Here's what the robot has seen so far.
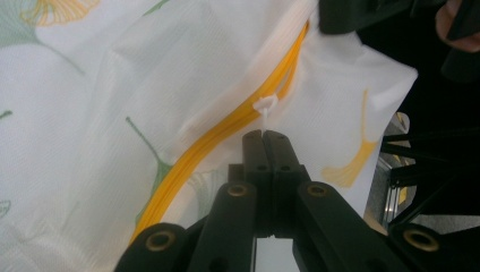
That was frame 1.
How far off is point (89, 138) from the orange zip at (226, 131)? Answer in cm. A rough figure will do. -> 7
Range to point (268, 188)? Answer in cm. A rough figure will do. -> 8
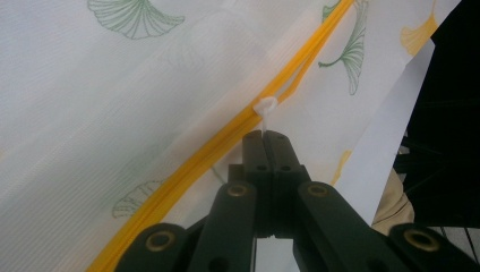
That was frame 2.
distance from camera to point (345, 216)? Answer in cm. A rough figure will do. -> 6
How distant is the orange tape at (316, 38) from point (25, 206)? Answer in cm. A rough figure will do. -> 19
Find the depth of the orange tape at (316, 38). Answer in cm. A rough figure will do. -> 18
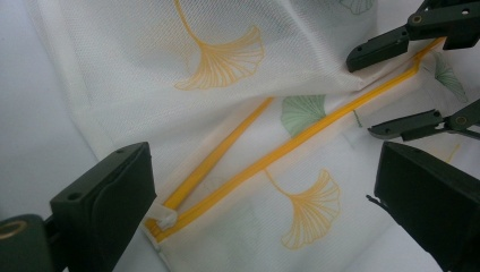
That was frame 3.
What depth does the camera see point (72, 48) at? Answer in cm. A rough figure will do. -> 14
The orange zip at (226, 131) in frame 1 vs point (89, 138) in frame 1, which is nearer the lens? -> point (89, 138) in frame 1
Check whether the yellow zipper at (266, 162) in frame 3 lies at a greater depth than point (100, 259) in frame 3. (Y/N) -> Y
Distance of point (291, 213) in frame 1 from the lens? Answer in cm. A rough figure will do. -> 8
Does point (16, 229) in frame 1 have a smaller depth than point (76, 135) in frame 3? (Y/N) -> Y
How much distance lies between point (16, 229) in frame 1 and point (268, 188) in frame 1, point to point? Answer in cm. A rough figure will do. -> 11
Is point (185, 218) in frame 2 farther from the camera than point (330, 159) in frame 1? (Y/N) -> N
